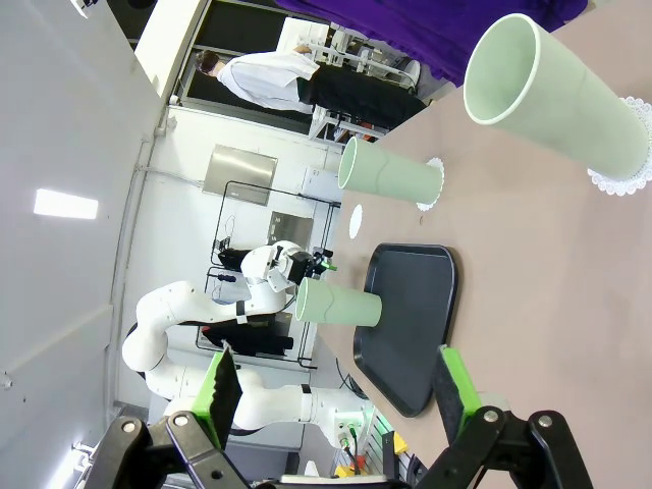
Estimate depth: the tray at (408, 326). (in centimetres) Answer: around 59.7 cm
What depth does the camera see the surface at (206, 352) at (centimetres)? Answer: around 423.6 cm
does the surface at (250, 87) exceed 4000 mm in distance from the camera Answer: nope
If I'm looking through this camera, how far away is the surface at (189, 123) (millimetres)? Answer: around 4129 mm
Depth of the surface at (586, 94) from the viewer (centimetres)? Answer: around 18.6 cm
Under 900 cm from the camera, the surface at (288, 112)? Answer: yep
